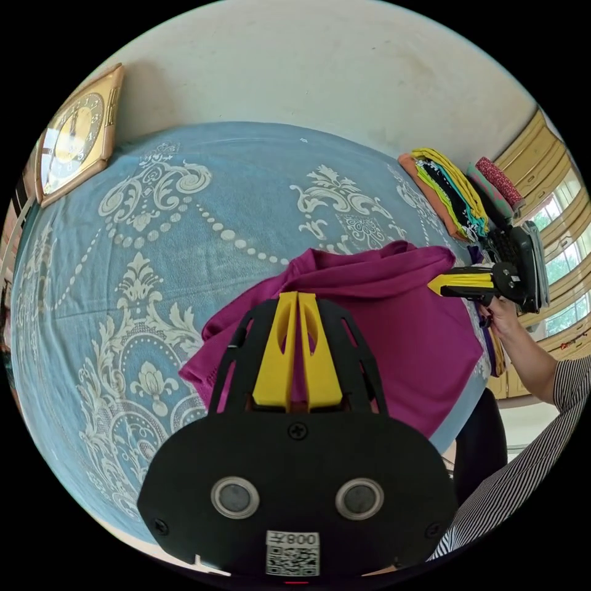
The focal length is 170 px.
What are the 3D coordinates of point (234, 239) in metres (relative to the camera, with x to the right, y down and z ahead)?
(-0.094, -0.090, 0.238)

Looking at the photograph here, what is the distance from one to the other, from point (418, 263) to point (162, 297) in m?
0.453

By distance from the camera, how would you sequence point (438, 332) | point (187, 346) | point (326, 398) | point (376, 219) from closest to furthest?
point (326, 398) → point (187, 346) → point (438, 332) → point (376, 219)

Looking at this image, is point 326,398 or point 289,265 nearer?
point 326,398

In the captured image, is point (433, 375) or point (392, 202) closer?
point (433, 375)

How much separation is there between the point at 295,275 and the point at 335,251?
4.04 inches

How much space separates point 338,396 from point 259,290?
0.169m

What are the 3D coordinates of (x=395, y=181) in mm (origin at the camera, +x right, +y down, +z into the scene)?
(370, -450, 497)

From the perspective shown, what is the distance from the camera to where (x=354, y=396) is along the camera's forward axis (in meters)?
0.061

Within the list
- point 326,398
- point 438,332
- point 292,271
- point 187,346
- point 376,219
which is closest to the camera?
point 326,398

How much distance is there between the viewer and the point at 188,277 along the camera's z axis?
202 millimetres

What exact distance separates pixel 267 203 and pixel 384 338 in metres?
0.301

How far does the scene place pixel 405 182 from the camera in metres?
0.534

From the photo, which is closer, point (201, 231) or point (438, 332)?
point (201, 231)

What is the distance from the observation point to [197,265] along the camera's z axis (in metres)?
0.211

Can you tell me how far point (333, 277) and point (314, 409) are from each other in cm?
19.9

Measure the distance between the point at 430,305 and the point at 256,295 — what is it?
345 mm

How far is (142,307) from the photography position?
0.561 ft

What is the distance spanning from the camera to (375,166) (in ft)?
1.593

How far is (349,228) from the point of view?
31.6 centimetres

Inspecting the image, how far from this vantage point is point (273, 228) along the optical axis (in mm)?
263

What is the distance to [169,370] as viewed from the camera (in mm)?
161

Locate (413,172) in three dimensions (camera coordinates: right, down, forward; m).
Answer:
(0.535, -0.590, 0.556)
